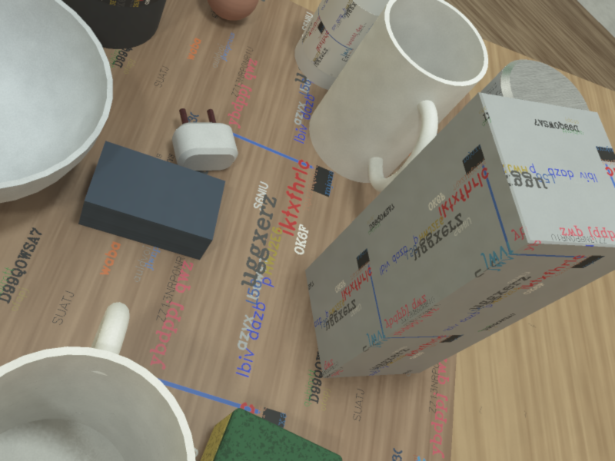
What depth would a depth sensor at the camera report for the mug at [89, 405]?
Options: 21.0 cm | 14.6 cm | 43.1 cm | 30.1 cm
30.1 cm

For the log: distance between pixel [88, 61] and the block at [152, 201]?
Options: 6.4 cm | 8.9 cm
8.9 cm

How far into the scene is the block at [152, 201], counting from the camera?
Options: 37.7 cm | 391.7 cm | 82.2 cm | 179.4 cm
37.7 cm

Need depth of the charger at [204, 144] from the camera.
Options: 86.3 cm | 41.3 cm
41.3 cm

For this image, determine the depth of pixel [88, 61].
Options: 20.9 cm | 69.1 cm | 38.0 cm | 11.5 cm
38.0 cm

From the camera's point of view, is pixel [275, 455] more than 20 cm away?
Options: Yes | No
Yes

Is pixel [304, 182] less than 60 cm out from the lens?
Options: No | Yes
Yes

